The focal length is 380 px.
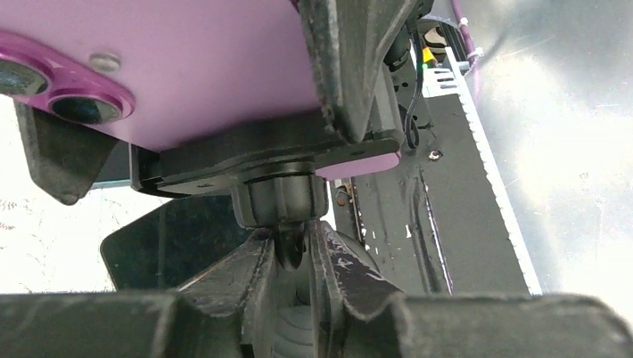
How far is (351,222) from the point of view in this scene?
327 mm

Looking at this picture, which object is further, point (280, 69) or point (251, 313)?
point (280, 69)

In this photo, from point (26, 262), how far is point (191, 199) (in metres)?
0.15

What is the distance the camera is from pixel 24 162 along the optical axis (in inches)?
14.01

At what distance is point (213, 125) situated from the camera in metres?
0.11

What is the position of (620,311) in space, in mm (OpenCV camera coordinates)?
(228, 99, 292)

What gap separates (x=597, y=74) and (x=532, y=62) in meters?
0.06

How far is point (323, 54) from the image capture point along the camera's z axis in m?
0.07

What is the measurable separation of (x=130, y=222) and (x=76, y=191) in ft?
0.82

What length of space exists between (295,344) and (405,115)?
22.1 centimetres

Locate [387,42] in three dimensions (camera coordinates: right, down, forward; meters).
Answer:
(0.017, -0.033, 0.093)

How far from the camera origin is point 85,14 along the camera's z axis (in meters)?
0.07

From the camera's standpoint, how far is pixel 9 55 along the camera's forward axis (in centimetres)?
6.8

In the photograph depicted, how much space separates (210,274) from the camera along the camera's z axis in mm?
88

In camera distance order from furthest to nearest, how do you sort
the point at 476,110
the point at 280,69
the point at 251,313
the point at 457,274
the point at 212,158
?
the point at 476,110
the point at 457,274
the point at 212,158
the point at 280,69
the point at 251,313

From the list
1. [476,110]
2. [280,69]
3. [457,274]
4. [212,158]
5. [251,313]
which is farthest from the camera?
[476,110]

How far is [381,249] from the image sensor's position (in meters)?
0.32

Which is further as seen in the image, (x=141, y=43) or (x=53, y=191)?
(x=53, y=191)

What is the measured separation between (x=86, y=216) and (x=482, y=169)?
0.35 metres

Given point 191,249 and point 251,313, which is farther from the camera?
point 191,249

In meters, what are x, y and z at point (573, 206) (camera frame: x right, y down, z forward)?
(0.219, 0.023, 0.330)

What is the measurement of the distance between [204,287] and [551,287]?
1.009ft

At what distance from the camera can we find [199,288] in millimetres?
78
